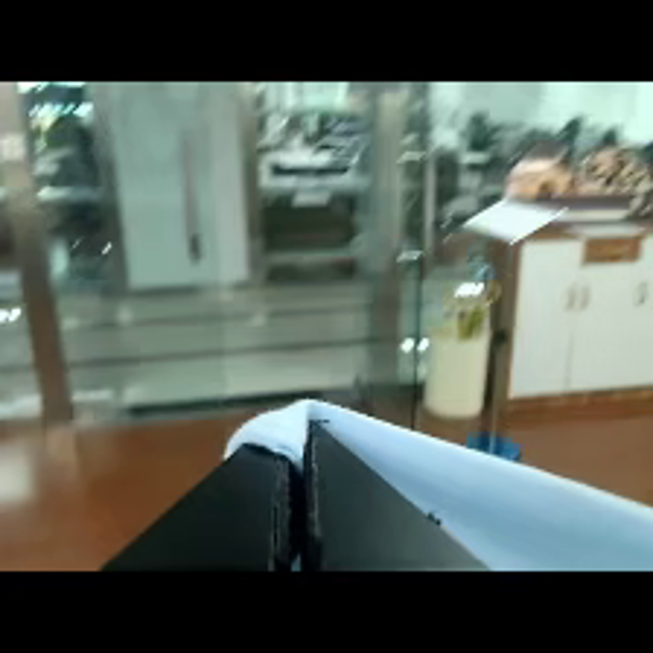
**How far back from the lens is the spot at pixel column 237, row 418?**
2.50m

